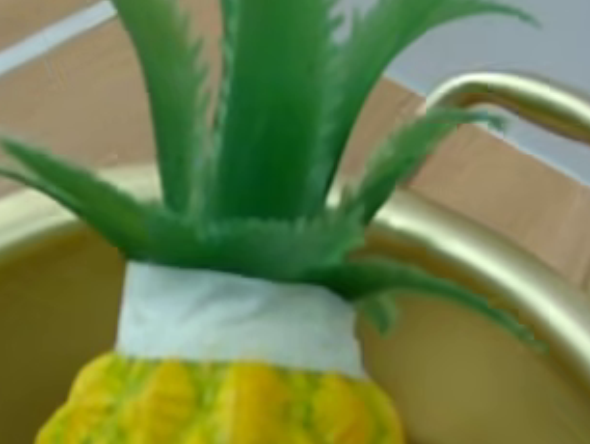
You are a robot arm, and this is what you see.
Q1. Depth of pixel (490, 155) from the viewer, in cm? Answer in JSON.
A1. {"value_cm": 28.8}

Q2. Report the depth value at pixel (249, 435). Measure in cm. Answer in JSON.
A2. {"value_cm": 8.2}

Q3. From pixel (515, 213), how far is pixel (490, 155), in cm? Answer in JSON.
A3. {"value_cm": 3.1}

